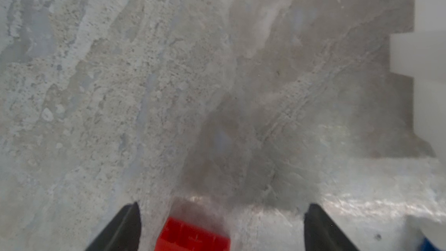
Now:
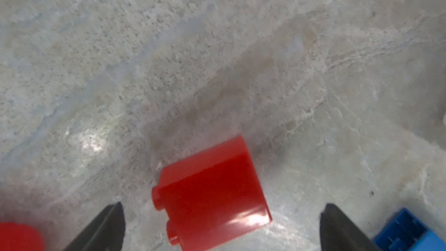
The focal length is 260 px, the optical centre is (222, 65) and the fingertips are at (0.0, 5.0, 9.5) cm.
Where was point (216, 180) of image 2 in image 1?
out of view
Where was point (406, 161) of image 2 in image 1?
[399, 188]
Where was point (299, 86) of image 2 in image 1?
[245, 171]
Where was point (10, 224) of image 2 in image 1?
out of view
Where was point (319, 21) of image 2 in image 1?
[231, 107]
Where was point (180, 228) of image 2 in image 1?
out of view
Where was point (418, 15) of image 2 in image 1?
[324, 47]
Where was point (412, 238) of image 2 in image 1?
out of view
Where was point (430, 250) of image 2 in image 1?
out of view
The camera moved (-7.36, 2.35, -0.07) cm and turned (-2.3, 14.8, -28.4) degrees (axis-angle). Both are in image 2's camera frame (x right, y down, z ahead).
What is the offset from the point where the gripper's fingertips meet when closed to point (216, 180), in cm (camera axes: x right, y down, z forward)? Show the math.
Match in image 1: out of view, so can't triangulate
Depth by eye: about 10.0 cm
Right of the camera: about -0.2 cm
Down from the camera: about 4.1 cm
Offset = (right, down, depth) - fingertips = (-0.2, 4.1, 10.0) - (0.0, 5.0, 9.5) = (-0.2, -0.9, 0.5) cm
Would closing now pinch that exact spot? maybe
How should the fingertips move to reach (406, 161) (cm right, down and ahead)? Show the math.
Match in image 1: (399, 188)
Lens distortion: small
Without the rotation = (399, 188) rotated by (2.3, -14.8, 28.4) degrees = (249, 211)
Disparity in x = 249 - 406 = -157 px
Pixels from centre = 249 - 222 = 27 px
Depth = (focal length * move right - pixels from centre * move ahead) / disparity = (260 * (-7.36) - 27 * (-0.07)) / (-157) = (-1913.6 - (-1.89)) / (-157) = -1911.71 / (-157) = 12.2 cm
Right of the camera: about 8.7 cm
Down from the camera: about 4.2 cm
Offset = (right, down, depth) - fingertips = (8.7, 4.2, 12.2) - (0.0, 5.0, 9.5) = (8.7, -0.8, 2.7) cm
Would closing now pinch that exact spot? no
